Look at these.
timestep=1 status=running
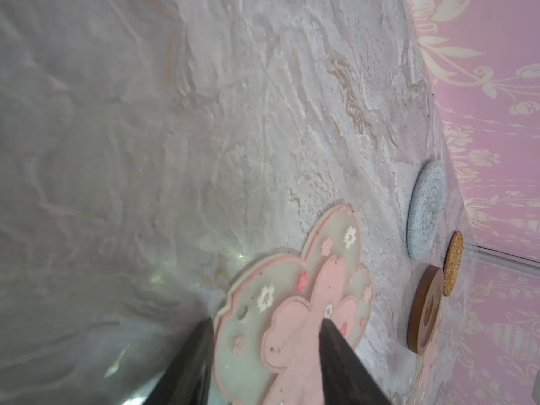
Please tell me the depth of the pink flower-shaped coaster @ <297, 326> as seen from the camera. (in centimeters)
13.8
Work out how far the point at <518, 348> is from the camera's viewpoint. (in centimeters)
72.1
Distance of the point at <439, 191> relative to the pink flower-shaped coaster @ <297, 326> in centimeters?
25.1
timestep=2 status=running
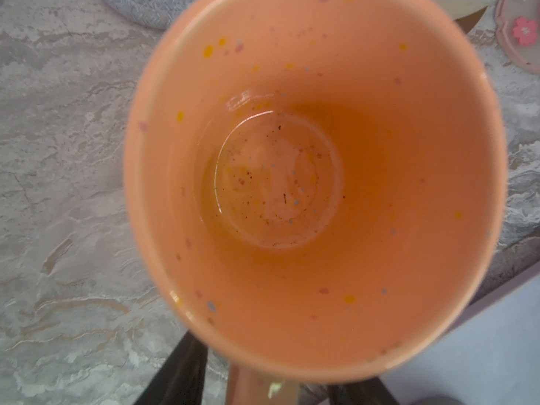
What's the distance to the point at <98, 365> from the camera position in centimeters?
15.0
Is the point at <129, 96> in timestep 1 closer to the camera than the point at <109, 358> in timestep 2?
Yes.
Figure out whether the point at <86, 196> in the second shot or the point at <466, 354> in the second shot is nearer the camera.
point at <86, 196> in the second shot
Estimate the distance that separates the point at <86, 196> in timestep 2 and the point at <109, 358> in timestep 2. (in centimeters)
9.1
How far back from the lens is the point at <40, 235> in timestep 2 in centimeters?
14.2
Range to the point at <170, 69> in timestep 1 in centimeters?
7.3
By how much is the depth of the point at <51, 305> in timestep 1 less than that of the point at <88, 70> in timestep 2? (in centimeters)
7.5
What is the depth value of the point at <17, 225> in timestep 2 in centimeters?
14.0
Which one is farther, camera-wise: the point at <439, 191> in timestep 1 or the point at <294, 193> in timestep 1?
point at <439, 191> in timestep 1
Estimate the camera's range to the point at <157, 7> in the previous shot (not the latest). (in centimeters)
6.7
